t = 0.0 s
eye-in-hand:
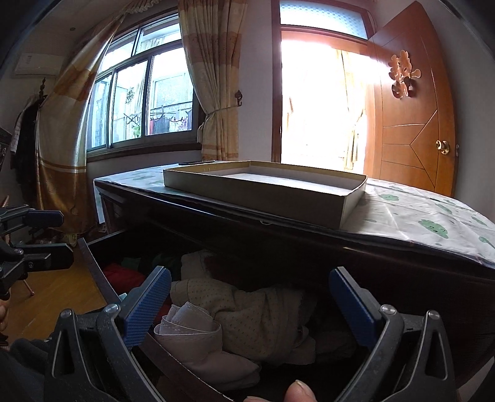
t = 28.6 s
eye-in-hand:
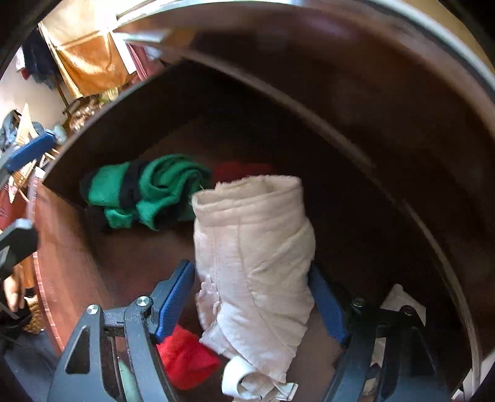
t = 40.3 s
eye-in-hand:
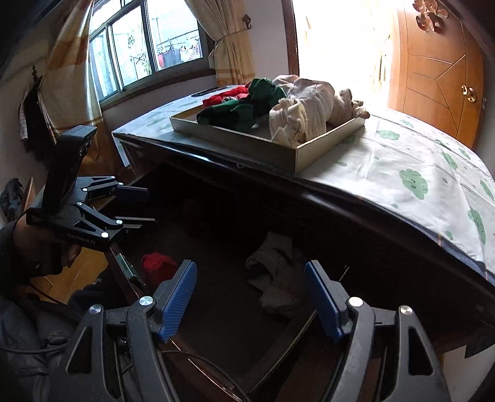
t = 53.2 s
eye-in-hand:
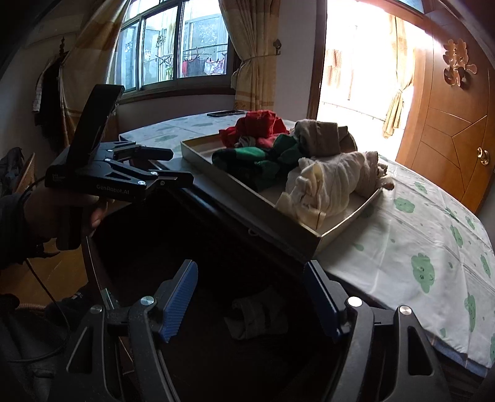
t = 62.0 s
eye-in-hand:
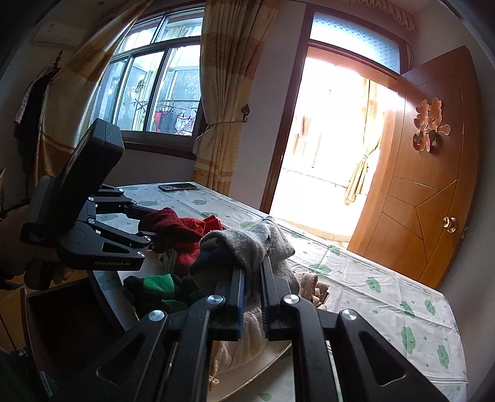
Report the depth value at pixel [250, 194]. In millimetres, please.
1443

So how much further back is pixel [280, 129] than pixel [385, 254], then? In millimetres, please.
382

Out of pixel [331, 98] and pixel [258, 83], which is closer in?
pixel [258, 83]

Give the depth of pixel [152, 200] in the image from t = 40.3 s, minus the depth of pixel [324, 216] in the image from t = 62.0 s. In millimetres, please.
-2403

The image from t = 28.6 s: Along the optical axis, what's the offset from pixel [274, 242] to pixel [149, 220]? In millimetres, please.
33

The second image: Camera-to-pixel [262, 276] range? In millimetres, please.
87

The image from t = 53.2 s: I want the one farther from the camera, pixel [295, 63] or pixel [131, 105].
pixel [131, 105]

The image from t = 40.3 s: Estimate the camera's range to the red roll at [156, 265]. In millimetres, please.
244

